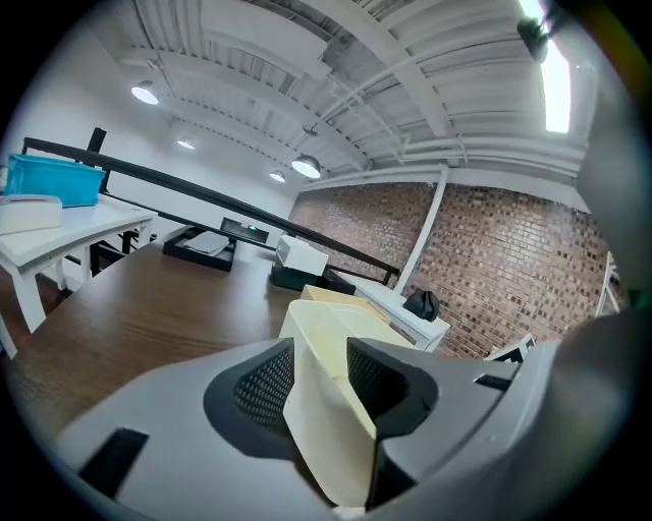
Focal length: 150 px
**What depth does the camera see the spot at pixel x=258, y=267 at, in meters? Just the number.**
0.613

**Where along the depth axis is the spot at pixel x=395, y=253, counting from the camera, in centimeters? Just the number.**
232.2

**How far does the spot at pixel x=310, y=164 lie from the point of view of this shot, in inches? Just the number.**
92.0

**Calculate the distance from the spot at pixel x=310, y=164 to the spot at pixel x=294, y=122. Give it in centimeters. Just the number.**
157.3

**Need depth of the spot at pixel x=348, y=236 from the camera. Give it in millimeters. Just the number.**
3288

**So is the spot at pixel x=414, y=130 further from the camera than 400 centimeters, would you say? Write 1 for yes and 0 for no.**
0

